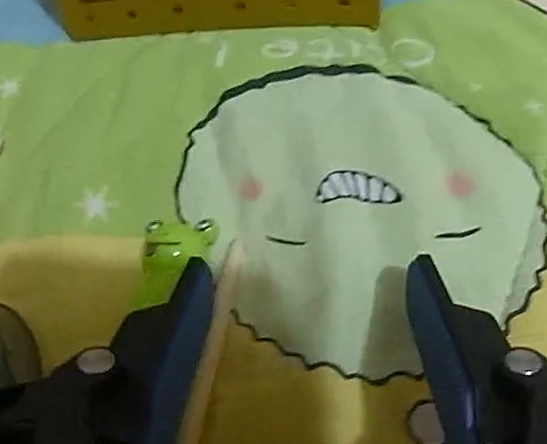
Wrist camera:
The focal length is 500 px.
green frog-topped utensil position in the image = x=166, y=259
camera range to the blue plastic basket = Not in view.
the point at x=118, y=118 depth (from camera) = 18.0 cm.
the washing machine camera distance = No washing machine visible.
